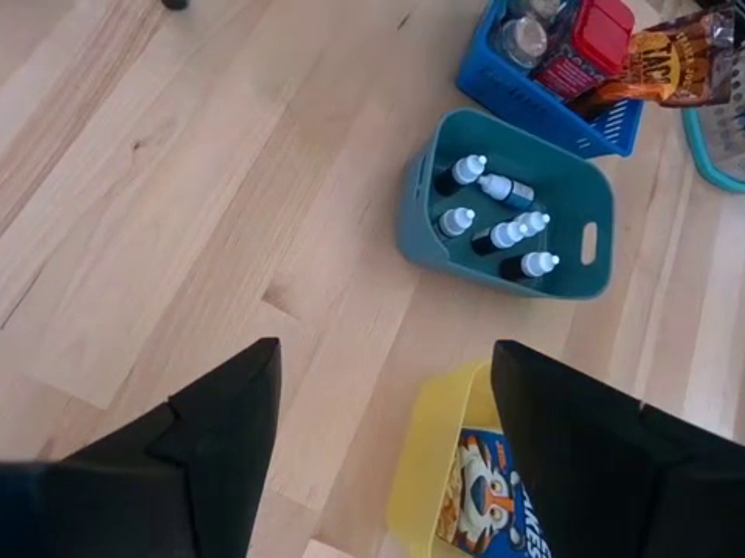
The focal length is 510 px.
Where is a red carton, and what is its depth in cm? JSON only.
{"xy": [584, 61], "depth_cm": 36.2}
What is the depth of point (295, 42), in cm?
36.2
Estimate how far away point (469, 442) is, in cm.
31.4
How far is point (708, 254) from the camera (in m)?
0.50
